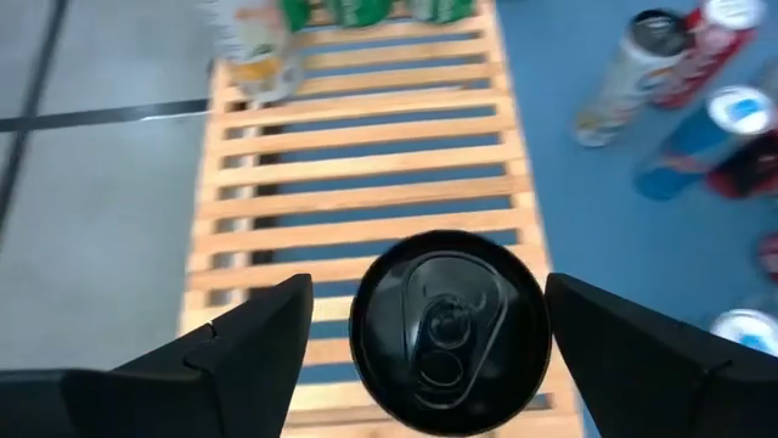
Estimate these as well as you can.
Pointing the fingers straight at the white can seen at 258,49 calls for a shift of 10.7 cm left and 7.6 cm up.
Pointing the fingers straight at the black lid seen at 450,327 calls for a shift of 0.5 cm right and 0.4 cm down.
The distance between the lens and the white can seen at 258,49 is 28.0 cm.
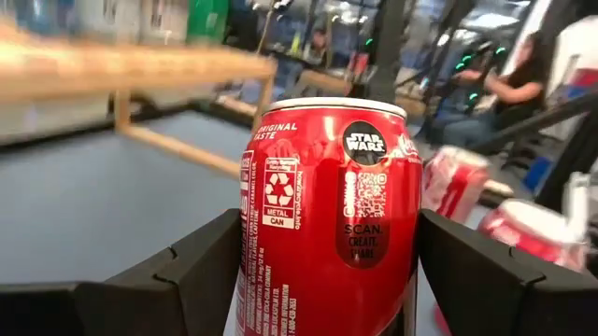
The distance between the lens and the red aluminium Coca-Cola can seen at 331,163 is 8.3 cm.
